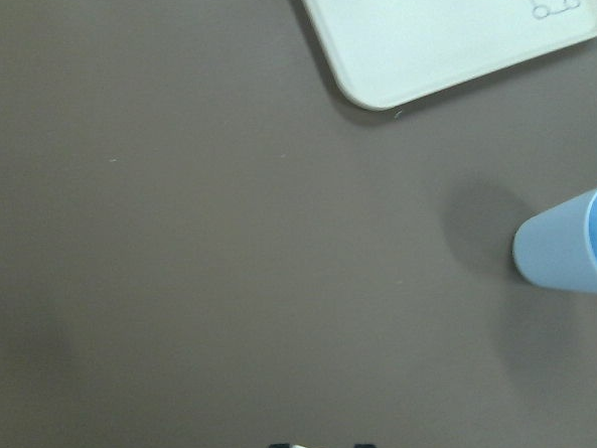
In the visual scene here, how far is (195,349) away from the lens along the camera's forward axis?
31.2 centimetres

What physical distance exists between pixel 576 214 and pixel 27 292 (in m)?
0.375

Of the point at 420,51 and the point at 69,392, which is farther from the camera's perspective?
the point at 420,51

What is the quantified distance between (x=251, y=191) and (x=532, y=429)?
0.914 feet

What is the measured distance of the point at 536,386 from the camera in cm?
36.7

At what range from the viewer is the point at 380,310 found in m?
0.347

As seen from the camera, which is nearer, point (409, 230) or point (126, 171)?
point (126, 171)

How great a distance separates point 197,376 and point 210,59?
0.750ft

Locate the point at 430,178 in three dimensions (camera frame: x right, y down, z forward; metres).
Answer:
(0.106, -0.036, 0.377)

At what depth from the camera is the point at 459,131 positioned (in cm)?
39.2

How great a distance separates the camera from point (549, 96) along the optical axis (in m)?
0.422

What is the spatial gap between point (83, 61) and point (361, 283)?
25.6 cm

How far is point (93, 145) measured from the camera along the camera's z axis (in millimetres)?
320

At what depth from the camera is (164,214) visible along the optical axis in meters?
0.323

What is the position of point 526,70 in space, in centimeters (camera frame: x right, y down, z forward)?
(20.3, -13.7, 42.1)

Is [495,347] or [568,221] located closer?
[568,221]

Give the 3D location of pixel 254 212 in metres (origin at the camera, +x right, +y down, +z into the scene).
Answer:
(-0.032, -0.008, 0.338)

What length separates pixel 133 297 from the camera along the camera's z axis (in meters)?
0.308

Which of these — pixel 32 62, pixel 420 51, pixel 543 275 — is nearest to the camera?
pixel 32 62

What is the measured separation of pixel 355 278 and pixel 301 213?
0.204 feet

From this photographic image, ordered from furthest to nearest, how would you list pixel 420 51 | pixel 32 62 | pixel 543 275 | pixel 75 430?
pixel 420 51
pixel 543 275
pixel 32 62
pixel 75 430

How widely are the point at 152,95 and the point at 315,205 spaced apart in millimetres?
143

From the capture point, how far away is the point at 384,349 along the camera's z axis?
1.123ft
